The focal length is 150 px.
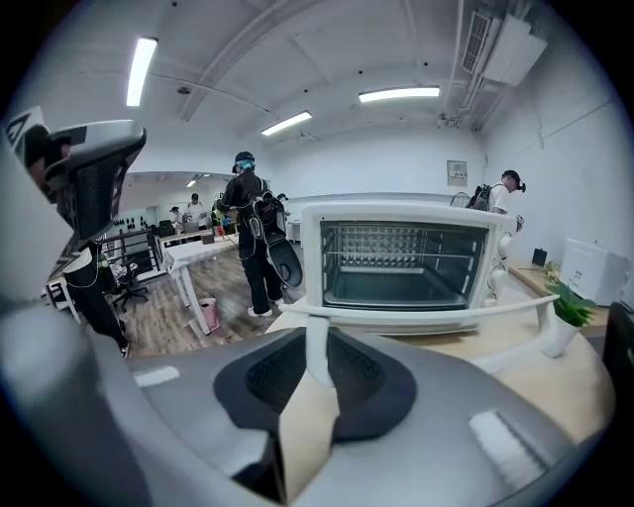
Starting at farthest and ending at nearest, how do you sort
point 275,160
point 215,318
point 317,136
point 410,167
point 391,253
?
point 275,160
point 317,136
point 410,167
point 215,318
point 391,253

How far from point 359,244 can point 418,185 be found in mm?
3524

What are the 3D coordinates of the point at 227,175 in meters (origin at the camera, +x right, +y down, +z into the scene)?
(-2.406, -2.061, 3.380)

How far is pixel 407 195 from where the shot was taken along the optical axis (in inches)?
120.50

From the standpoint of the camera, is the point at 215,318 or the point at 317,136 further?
the point at 317,136

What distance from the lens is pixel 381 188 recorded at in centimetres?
329.4

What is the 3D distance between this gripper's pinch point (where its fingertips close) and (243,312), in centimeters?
175.5

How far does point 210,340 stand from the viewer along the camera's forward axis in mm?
1076

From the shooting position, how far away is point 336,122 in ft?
9.554

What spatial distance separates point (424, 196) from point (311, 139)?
3206 mm

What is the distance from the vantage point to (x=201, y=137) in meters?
2.445

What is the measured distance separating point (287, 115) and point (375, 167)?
242.6 cm

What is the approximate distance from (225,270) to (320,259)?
3009 mm

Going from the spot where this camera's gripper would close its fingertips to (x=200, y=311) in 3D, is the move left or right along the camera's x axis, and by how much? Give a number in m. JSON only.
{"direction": "left", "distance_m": 1.012}

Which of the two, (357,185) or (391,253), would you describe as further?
(357,185)

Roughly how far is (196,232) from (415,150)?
5347 millimetres

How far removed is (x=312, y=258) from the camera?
26.7 centimetres

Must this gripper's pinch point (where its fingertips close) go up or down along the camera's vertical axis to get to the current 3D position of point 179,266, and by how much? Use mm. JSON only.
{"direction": "down", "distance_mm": 54}

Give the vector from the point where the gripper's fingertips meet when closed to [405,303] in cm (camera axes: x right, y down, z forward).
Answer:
(19.3, 5.4, 17.2)

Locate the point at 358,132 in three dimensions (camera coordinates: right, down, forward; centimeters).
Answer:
(101.5, -300.8, 305.6)

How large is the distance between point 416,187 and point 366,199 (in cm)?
125.2

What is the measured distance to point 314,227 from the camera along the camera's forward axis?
9.73 inches

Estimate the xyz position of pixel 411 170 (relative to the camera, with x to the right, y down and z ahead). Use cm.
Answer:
(213.9, -186.2, 280.9)

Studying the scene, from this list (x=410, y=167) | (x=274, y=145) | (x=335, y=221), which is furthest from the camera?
(x=274, y=145)

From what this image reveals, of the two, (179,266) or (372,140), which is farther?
(372,140)

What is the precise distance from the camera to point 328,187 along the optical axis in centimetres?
398.5

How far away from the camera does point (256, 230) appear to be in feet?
3.879
